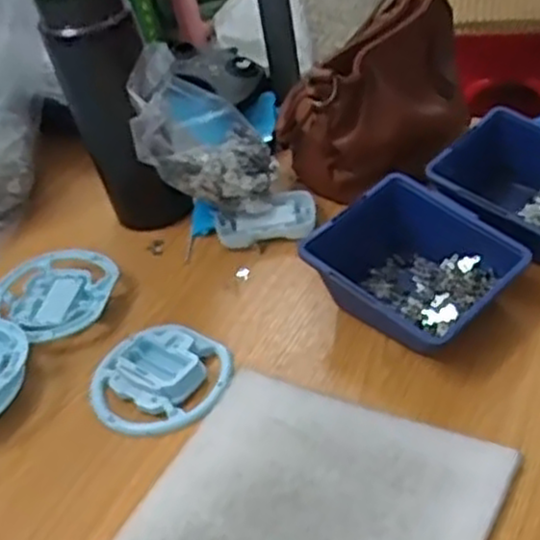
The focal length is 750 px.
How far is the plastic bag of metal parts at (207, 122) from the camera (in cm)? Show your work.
Edge pixels: (152, 43), (230, 212)
True size ≈ 16.2 cm
Size in pixels = √((230 - 152)² + (212 - 43)²) = 186 px
Depth = focal length × true size / size in pixels = 750 × 16.2 / 186 = 65.3 cm
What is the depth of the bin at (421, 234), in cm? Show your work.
Edge pixels: (348, 206), (468, 326)
True size ≈ 13.2 cm
Size in pixels = √((468 - 348)² + (326 - 206)²) = 170 px
Depth = focal length × true size / size in pixels = 750 × 13.2 / 170 = 58.2 cm
